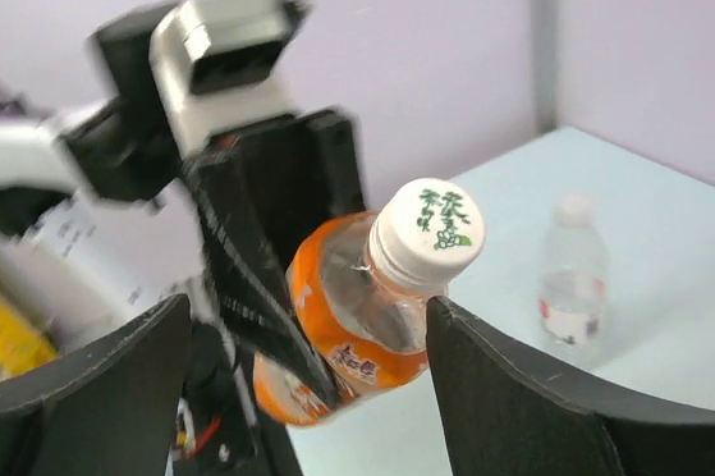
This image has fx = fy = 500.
Q: Does the bottle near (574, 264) lie farther from the camera than the white cap near (426, 237), or closer to it?
A: Farther.
Q: For the white cap near (426, 237) to end up at the bottle, does it shift right or left?
A: Right.
